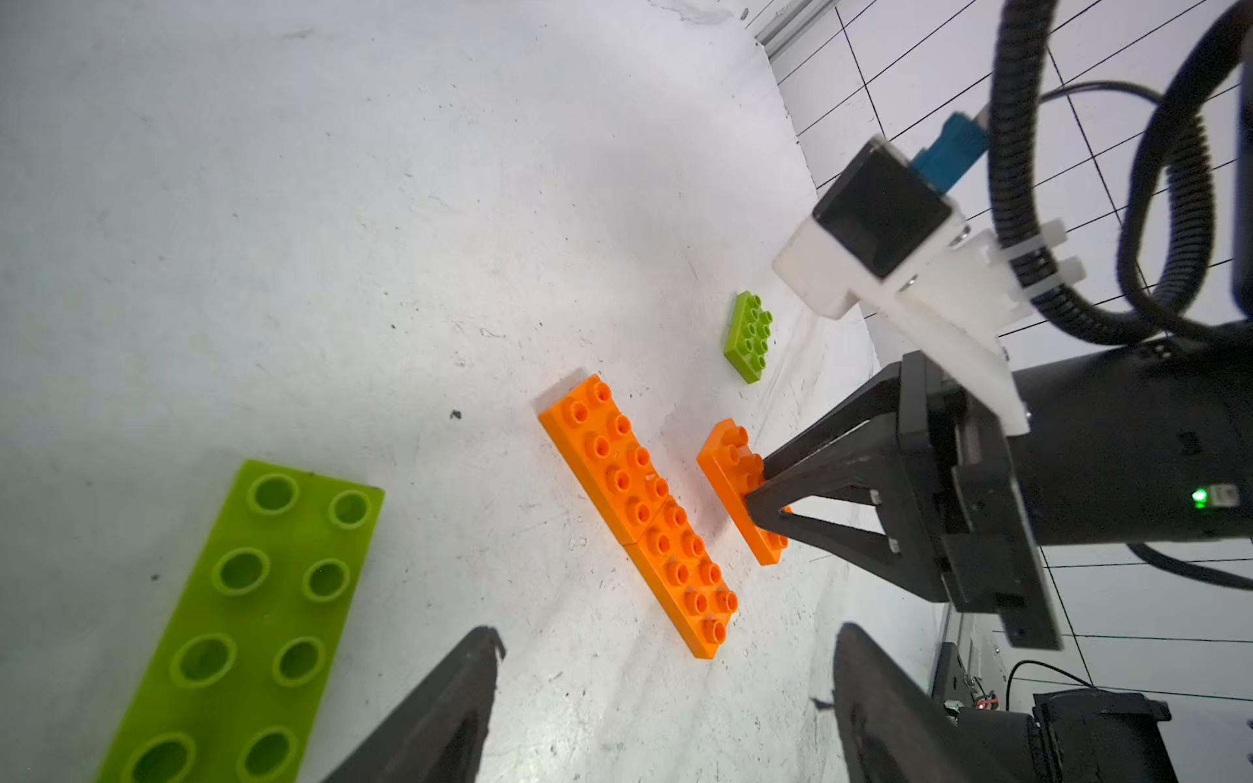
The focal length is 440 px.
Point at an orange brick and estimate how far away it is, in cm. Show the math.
Position in the image: (676, 566)
Edges: (650, 524), (724, 639)
Span in the image = √((724 - 650)² + (639 - 524)²) = 137 px
True span ≈ 6.2 cm
Distance from the camera = focal length × true span / span in the image = 440 × 6.2 / 137 = 19.9 cm
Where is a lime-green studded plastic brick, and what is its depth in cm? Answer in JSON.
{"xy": [224, 708], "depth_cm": 8.9}
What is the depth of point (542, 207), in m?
0.212
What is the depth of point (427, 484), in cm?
13.9
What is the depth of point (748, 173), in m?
0.431
